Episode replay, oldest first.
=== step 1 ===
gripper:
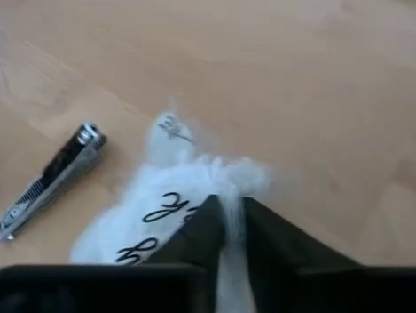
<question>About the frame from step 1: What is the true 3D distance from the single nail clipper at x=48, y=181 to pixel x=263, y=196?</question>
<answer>11.3 centimetres</answer>
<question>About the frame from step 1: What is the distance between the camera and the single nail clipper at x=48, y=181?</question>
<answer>15.1 centimetres</answer>
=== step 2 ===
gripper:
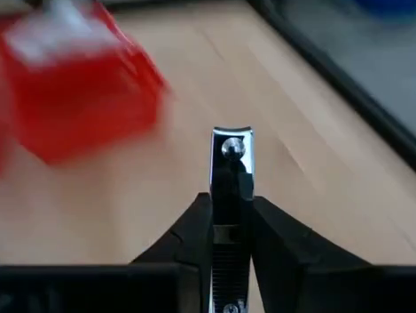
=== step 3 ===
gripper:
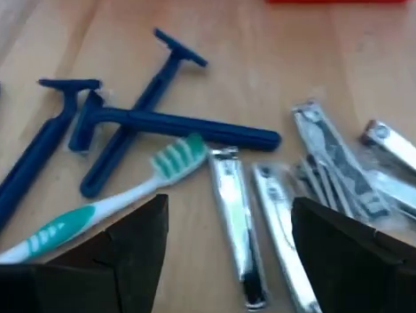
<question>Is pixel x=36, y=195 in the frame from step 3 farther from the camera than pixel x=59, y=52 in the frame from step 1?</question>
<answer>No</answer>
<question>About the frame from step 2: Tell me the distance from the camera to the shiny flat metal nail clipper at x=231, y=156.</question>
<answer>9.9 centimetres</answer>
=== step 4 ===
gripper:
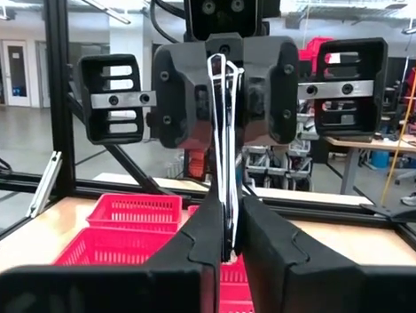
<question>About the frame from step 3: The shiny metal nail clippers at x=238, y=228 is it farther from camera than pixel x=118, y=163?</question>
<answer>No</answer>
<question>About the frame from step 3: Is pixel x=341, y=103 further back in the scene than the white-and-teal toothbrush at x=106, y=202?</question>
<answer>Yes</answer>
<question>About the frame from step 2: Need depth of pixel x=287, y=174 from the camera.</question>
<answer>30.0 centimetres</answer>
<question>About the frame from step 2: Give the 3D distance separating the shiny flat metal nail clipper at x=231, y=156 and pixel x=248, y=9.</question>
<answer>57.2 centimetres</answer>
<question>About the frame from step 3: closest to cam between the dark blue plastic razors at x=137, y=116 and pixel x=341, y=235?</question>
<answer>Pixel x=341, y=235</answer>
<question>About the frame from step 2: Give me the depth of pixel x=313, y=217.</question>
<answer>26.7 centimetres</answer>
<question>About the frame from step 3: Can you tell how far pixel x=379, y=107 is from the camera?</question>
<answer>18.8 centimetres</answer>
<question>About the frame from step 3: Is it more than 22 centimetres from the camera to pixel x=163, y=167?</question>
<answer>No</answer>
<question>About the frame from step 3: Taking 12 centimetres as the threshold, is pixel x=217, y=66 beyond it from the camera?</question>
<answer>Yes</answer>
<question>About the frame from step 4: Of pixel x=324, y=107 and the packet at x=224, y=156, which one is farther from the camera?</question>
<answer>Pixel x=324, y=107</answer>
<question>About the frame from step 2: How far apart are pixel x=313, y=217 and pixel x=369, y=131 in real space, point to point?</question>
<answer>15.3 centimetres</answer>
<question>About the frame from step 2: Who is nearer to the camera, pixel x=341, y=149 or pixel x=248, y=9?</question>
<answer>Pixel x=341, y=149</answer>
